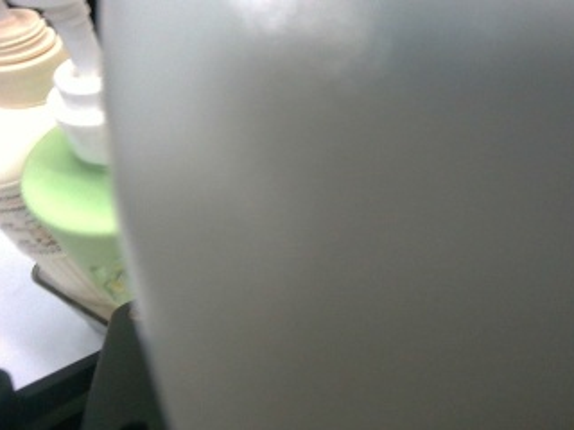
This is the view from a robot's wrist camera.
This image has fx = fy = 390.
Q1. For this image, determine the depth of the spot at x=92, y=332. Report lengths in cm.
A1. About 30.6 cm

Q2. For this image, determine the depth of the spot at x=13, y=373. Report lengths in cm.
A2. About 29.1 cm

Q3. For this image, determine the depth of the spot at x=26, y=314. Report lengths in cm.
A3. About 32.0 cm

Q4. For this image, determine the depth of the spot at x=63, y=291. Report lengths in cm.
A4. About 24.1 cm

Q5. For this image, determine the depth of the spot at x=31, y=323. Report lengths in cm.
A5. About 31.5 cm

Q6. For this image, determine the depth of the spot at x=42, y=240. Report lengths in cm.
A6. About 19.6 cm

